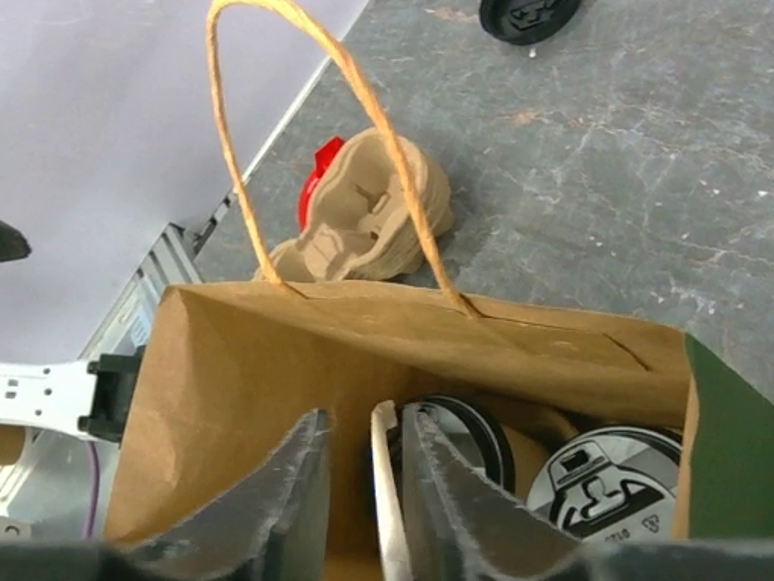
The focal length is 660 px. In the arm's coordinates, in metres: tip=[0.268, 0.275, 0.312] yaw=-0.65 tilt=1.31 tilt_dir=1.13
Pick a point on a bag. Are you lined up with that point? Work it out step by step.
Bag: at (269, 349)
Spot straight below the gripper: (615, 498)
Error right in the picture ≈ -0.129 m
Error up in the picture ≈ 0.074 m
Picture right, in the arm's axes = (cos(yaw), sin(yaw)) = (cos(-0.65), sin(-0.65)) = (0.796, -0.605)
Picture up, in the arm's axes = (-sin(yaw), cos(yaw)) = (0.605, 0.796)
Move = error right · picture right + error up · picture up = -0.129 · (0.796, -0.605) + 0.074 · (0.605, 0.796) = (-0.058, 0.137) m
New position = tip + move = (0.268, 0.275) + (-0.058, 0.137) = (0.210, 0.412) m
Length of the move = √((-0.058)² + 0.137²) = 0.149 m
Lined up (within 0.02 m)? 0.149 ≥ 0.02, so no
